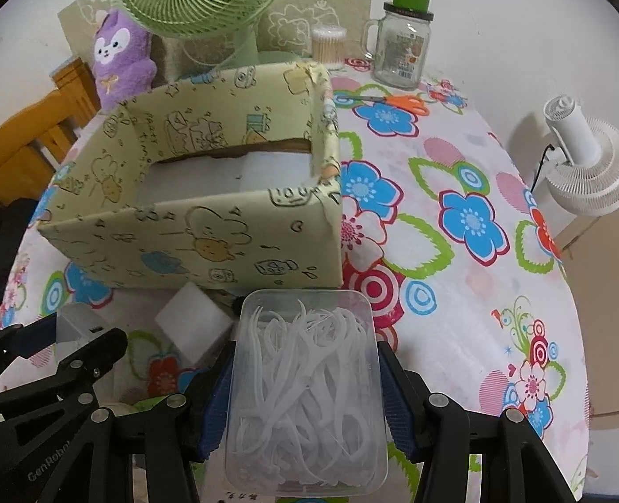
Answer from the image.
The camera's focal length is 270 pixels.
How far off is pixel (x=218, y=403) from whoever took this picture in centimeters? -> about 7.6 cm
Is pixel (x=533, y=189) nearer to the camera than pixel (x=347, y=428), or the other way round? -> pixel (x=347, y=428)
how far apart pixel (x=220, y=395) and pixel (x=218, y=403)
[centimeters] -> about 0.3 cm
